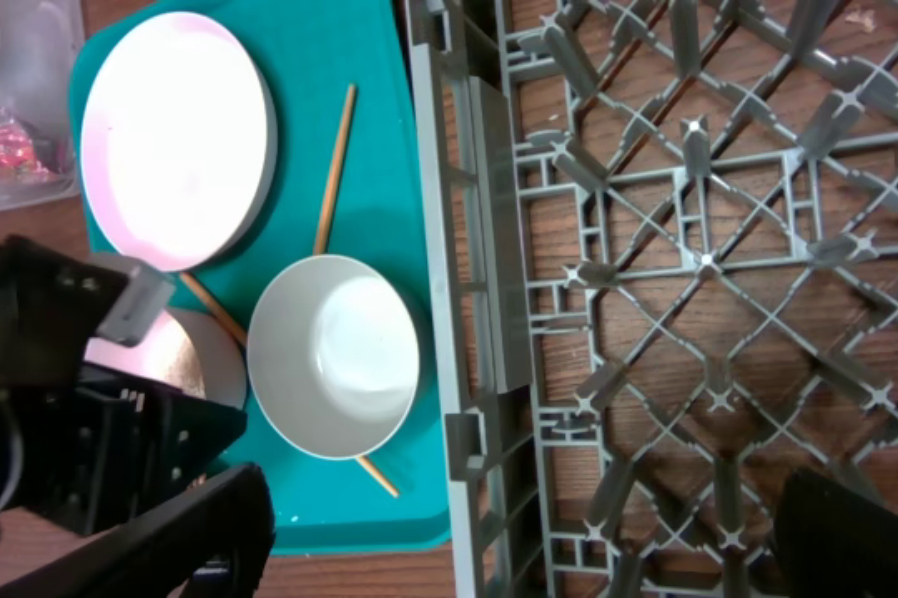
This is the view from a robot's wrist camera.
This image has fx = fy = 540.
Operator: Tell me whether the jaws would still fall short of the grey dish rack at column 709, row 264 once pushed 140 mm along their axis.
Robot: Yes
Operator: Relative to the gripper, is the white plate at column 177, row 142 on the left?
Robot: Yes
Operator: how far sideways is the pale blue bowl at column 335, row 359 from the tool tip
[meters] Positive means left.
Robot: 0.126
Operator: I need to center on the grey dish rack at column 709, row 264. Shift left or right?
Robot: right
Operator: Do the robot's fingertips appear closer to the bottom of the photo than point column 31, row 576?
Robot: No
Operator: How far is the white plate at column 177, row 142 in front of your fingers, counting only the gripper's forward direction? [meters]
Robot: 0.346
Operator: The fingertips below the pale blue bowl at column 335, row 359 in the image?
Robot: Yes
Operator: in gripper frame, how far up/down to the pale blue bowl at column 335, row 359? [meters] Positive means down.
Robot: 0.118
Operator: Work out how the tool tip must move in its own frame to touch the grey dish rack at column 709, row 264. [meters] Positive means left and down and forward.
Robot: (-0.096, 0.029, 0.188)
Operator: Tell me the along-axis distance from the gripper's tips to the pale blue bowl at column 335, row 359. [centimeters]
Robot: 23.9
